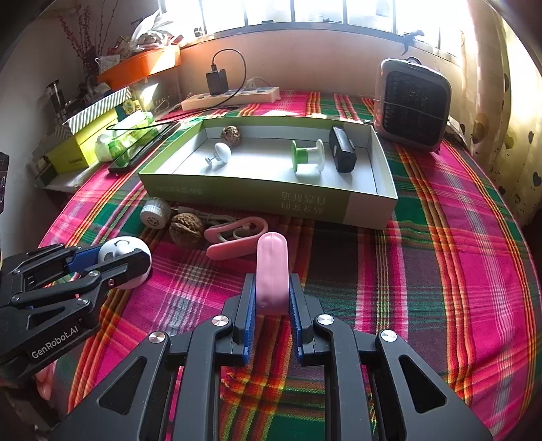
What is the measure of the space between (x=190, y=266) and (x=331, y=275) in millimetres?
104

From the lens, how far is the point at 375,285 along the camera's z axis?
128mm

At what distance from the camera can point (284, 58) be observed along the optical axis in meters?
0.44

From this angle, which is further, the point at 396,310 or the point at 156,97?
the point at 156,97

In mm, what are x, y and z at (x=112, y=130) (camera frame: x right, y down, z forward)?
(-318, -198, 300)

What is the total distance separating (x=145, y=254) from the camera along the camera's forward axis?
0.13m

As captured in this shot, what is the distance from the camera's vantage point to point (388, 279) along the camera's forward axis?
0.13 meters

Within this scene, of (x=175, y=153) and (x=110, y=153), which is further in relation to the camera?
(x=110, y=153)

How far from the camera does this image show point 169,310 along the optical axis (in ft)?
0.42

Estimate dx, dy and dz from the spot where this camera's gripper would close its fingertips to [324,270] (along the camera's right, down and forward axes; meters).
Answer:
(0.037, -0.007, 0.012)

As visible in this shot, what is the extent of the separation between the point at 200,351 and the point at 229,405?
0.06 meters

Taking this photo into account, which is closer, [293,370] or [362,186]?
[293,370]

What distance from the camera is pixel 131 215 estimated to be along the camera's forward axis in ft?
0.65

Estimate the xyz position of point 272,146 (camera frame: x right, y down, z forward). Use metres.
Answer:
(0.004, -0.104, 0.254)

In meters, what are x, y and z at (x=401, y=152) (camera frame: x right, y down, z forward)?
(0.187, -0.108, 0.239)

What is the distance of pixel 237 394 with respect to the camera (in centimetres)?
9.0

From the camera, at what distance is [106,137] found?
0.29 metres

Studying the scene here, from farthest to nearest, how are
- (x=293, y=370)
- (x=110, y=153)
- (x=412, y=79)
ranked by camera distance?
(x=110, y=153), (x=412, y=79), (x=293, y=370)

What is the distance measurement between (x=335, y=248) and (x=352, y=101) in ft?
1.45

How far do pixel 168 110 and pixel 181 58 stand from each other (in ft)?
0.66

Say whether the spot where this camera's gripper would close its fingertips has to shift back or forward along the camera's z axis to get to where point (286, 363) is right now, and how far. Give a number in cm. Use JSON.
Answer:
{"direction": "back", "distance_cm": 2.7}

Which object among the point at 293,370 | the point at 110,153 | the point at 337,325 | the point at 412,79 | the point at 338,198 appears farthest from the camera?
the point at 110,153

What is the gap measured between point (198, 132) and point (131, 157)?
13.7 centimetres

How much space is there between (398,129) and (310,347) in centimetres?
30.1

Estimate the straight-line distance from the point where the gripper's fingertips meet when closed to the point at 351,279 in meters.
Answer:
0.06

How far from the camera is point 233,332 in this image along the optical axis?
2.94 inches

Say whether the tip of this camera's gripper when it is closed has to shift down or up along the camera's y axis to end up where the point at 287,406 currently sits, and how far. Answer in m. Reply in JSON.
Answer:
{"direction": "down", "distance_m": 0.061}
